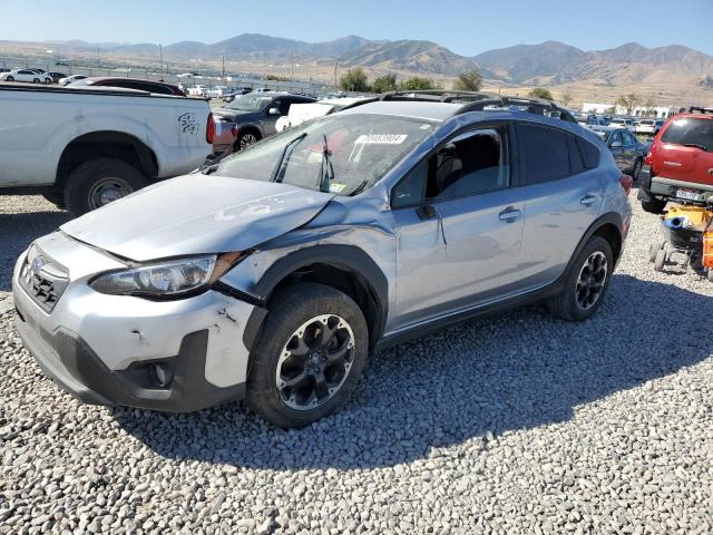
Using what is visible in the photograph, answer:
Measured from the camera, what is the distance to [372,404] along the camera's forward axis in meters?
3.39

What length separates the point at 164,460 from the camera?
2770 millimetres

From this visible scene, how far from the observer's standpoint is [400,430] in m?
3.15

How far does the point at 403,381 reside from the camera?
3.67 m

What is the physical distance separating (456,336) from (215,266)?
2303 mm

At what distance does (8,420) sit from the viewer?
3.01 metres

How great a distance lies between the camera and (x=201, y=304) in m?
2.55

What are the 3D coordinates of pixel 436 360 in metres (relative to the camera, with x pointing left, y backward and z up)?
(-0.54, -3.99, -0.63)

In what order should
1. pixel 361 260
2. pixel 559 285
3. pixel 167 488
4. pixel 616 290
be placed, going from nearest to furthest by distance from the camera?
pixel 167 488, pixel 361 260, pixel 559 285, pixel 616 290

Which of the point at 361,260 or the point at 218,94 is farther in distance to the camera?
the point at 218,94

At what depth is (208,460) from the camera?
2.80 meters

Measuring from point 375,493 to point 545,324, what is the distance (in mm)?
2622

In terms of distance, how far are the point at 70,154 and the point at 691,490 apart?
21.0 ft

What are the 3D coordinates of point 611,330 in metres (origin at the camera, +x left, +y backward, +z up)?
(-2.08, -4.79, -0.52)

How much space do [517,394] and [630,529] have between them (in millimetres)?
1153

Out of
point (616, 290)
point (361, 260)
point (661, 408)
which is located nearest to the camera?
point (361, 260)

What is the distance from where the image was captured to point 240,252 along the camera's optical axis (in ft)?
8.83

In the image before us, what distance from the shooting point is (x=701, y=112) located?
32.4 feet

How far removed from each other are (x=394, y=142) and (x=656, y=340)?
9.14 feet

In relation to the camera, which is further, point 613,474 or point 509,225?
point 509,225

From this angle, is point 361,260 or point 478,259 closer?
point 361,260

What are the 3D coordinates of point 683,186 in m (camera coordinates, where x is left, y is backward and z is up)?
(-5.25, -9.40, 1.30)

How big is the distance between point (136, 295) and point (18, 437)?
1.04 meters
